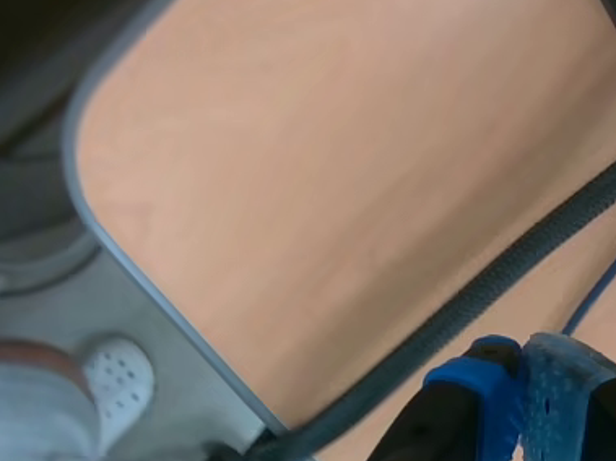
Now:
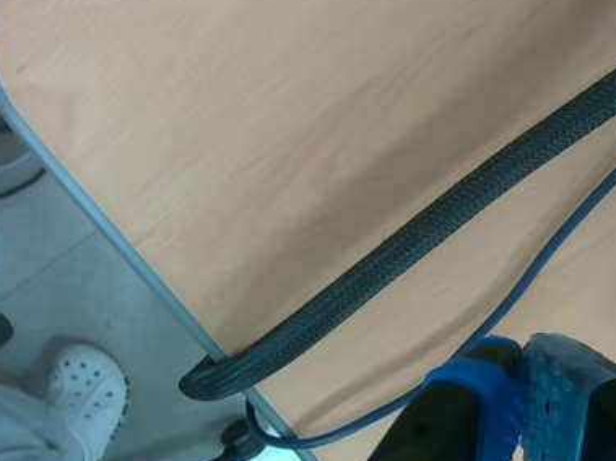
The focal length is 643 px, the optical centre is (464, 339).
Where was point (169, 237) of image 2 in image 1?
[233, 325]
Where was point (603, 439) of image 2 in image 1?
on the gripper
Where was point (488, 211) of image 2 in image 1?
[521, 282]
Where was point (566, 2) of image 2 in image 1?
[579, 92]
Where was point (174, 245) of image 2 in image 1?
[237, 332]
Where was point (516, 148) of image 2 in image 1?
[544, 226]
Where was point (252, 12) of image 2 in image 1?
[301, 124]
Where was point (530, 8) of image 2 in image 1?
[548, 100]
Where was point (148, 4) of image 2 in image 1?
[212, 124]
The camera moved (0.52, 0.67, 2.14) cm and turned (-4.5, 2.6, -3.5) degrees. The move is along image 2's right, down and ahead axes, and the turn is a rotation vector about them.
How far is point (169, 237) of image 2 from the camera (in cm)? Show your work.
Same point in image 1: (233, 325)
Lens distortion: small
With the camera's turn undone = (233, 325) rotated by (4.5, -2.6, 3.5) degrees = (201, 258)
Parallax in x = 201 - 169 = 32 px
Pixels from centre = 201 - 464 = -263 px
Depth = (focal length * move right - pixels from centre * move ahead) / parallax = (643 * 0.52 - (-263) * 2.14) / 32 = (334.36 - (-562.82)) / 32 = 897.18 / 32 = 28.0 cm
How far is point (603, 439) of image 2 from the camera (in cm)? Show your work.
Same point in image 1: it moves with the camera, so can't triangulate
Depth by eye ~ 9.6 cm
